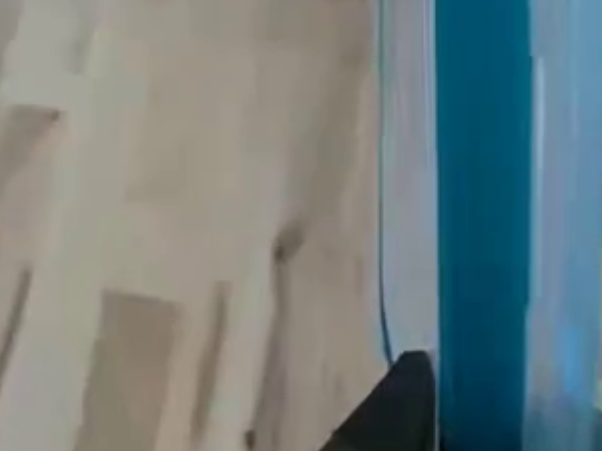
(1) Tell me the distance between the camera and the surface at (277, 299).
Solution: about 35.8 cm
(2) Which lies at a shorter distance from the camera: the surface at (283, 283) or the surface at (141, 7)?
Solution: the surface at (283, 283)
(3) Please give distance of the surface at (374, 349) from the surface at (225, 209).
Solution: about 11.4 cm
